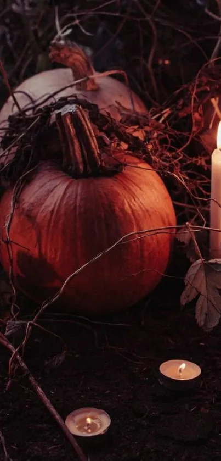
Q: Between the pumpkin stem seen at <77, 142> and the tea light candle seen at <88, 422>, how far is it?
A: roughly 291 mm
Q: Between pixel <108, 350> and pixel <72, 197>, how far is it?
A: roughly 154 mm
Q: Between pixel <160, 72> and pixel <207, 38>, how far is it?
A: roughly 73 mm
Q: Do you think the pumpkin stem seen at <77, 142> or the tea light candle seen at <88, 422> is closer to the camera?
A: The tea light candle, I think.
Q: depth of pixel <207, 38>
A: Pixel <207, 38> sits about 1088 mm away.
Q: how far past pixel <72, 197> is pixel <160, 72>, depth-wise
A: Pixel <160, 72> is 257 mm farther back.
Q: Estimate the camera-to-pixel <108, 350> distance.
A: That's 857 mm.
